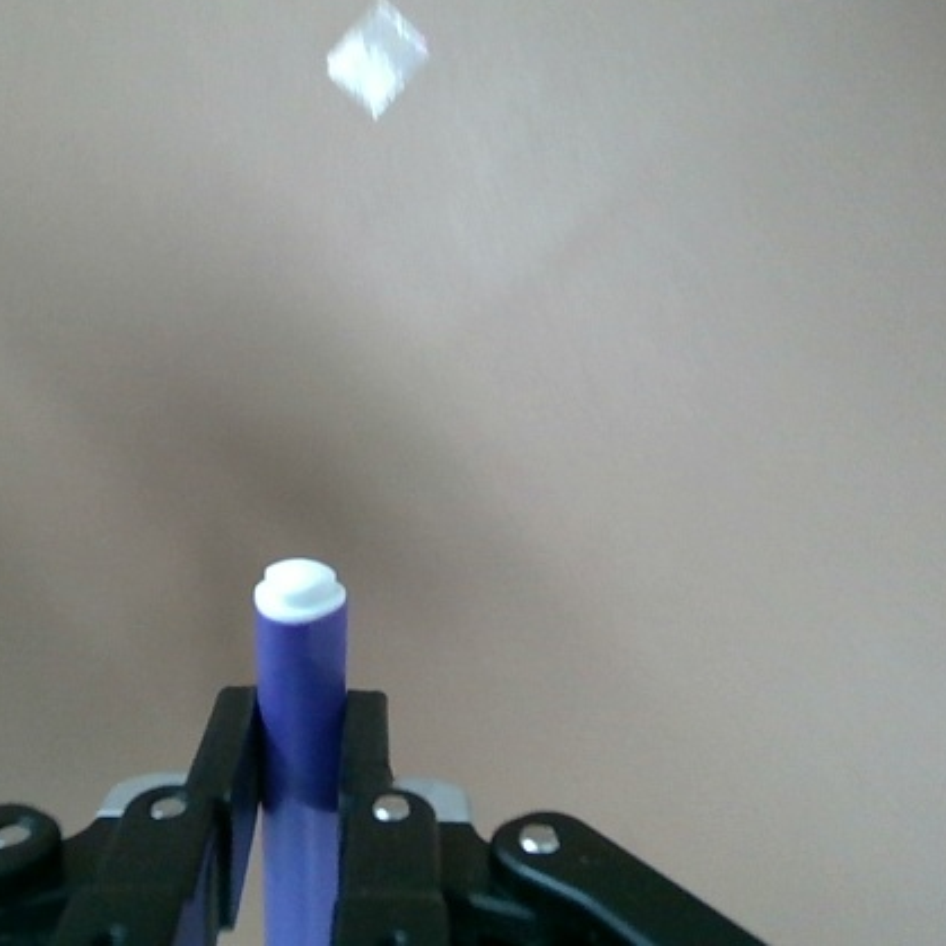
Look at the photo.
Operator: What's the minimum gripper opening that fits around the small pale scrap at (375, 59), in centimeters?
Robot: My estimate is 3.2cm.
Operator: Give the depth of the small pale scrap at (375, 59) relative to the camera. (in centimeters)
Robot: Close to 30.6cm.
